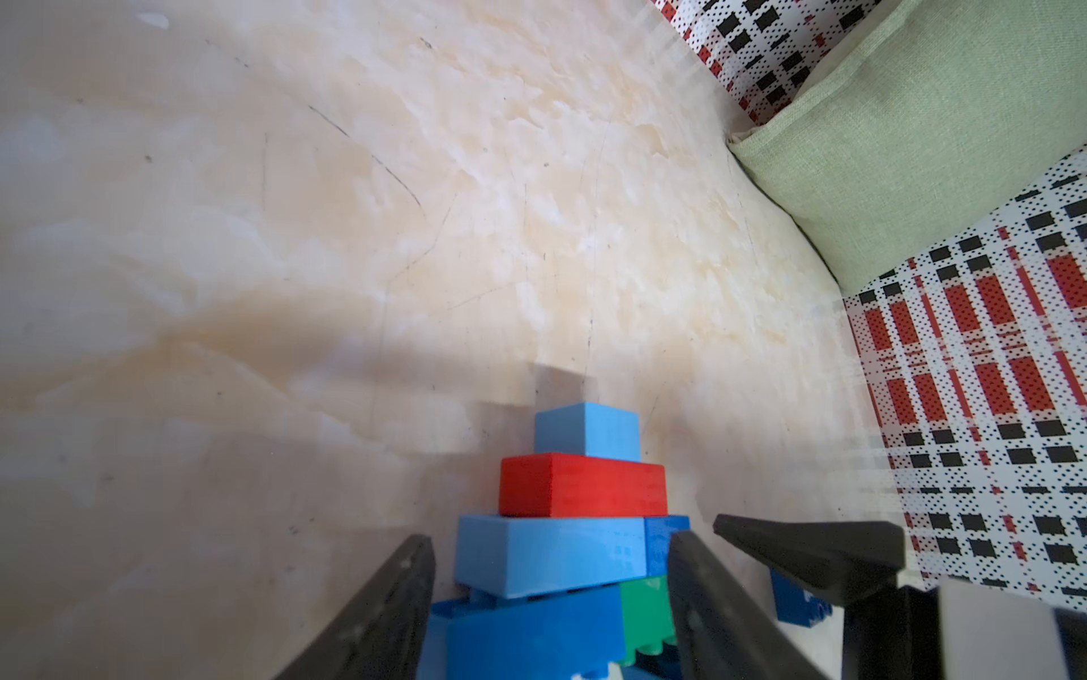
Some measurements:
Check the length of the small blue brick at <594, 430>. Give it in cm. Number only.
4.4
